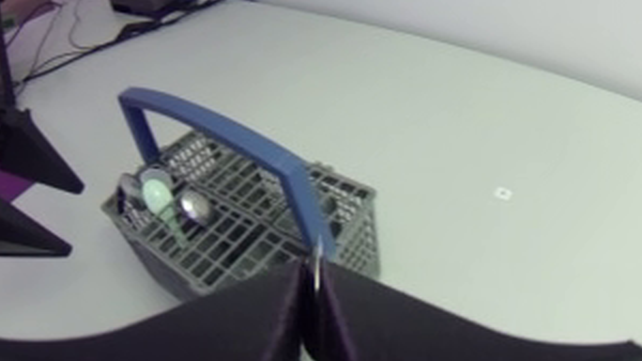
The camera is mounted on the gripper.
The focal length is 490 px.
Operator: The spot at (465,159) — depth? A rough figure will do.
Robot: Maybe 57cm.
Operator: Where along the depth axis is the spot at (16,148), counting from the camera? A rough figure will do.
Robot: Its depth is about 33cm.
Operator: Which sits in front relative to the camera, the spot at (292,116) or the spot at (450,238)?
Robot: I'd say the spot at (450,238).
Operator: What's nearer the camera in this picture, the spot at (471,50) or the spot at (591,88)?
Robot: Should be the spot at (591,88).
